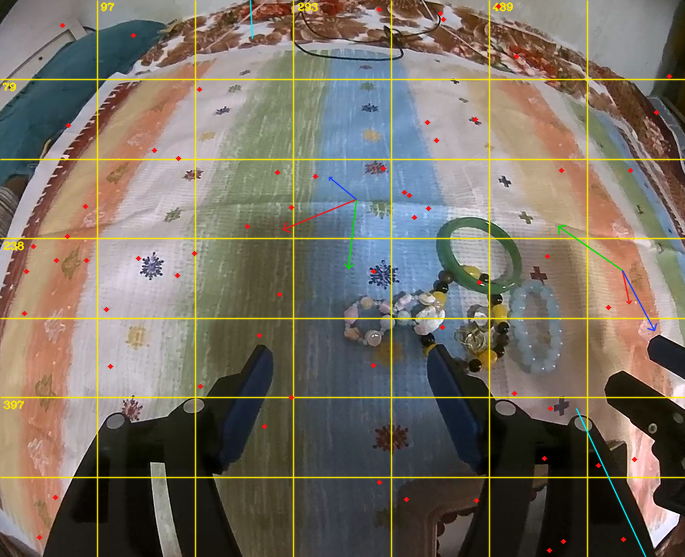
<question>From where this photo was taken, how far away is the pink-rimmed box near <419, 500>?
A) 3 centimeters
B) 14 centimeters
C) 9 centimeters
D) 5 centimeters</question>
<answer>B) 14 centimeters</answer>
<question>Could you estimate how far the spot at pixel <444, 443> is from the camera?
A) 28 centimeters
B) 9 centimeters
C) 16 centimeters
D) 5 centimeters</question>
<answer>C) 16 centimeters</answer>
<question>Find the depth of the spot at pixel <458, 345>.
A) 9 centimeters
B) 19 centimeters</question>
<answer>B) 19 centimeters</answer>
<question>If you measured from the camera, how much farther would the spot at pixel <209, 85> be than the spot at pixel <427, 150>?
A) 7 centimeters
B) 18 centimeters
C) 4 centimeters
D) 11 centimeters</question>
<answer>A) 7 centimeters</answer>
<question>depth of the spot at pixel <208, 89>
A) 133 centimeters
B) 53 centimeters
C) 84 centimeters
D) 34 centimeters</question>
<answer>D) 34 centimeters</answer>
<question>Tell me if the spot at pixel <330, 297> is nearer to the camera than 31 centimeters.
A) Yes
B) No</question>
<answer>A) Yes</answer>
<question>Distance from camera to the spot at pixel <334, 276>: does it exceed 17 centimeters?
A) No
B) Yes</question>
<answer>B) Yes</answer>
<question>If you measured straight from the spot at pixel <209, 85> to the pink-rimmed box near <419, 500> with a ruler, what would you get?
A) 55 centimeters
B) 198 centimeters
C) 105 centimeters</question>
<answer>A) 55 centimeters</answer>
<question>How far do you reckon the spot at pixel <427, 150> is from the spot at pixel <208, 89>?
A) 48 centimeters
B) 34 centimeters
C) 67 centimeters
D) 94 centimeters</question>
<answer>B) 34 centimeters</answer>
